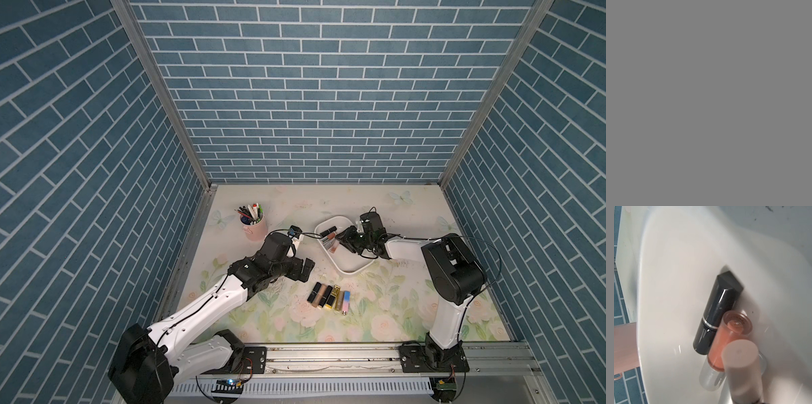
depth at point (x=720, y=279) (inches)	4.7
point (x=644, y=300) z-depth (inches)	4.8
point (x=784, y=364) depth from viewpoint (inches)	4.1
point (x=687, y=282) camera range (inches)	4.9
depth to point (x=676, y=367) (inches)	6.5
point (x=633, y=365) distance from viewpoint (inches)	13.9
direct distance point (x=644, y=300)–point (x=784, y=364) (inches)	4.1
